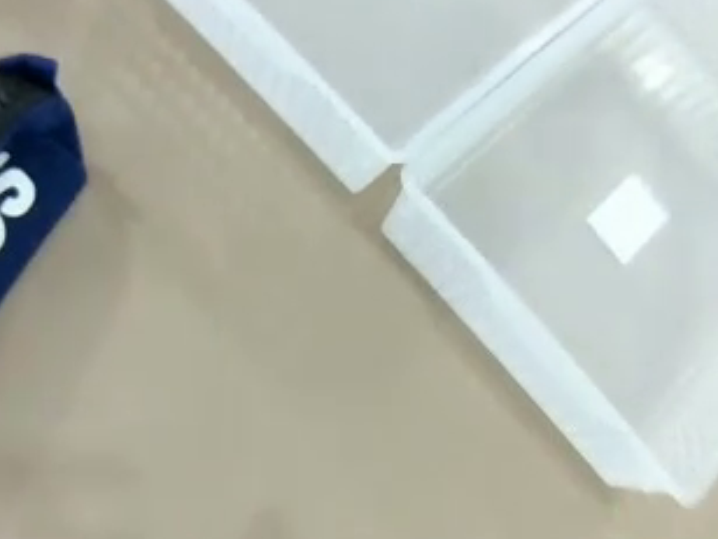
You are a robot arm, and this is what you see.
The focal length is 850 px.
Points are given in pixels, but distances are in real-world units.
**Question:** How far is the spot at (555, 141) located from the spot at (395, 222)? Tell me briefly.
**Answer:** It's about 5.2in.

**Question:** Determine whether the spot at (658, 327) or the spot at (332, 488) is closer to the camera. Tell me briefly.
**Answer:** That would be the spot at (332, 488).

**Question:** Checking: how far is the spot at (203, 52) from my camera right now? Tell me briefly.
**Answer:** About 17.7in from the camera.

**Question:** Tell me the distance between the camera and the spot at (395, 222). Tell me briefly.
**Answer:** Roughly 16.7in from the viewpoint.

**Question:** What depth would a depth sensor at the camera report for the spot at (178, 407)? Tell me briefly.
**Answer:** Roughly 15.6in from the viewpoint.

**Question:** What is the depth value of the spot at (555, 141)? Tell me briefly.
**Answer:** It's roughly 19.4in from the lens.

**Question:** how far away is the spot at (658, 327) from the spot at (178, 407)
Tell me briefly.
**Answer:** I'd say 11.0in.

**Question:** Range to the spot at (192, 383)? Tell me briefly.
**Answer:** Roughly 15.8in from the viewpoint.

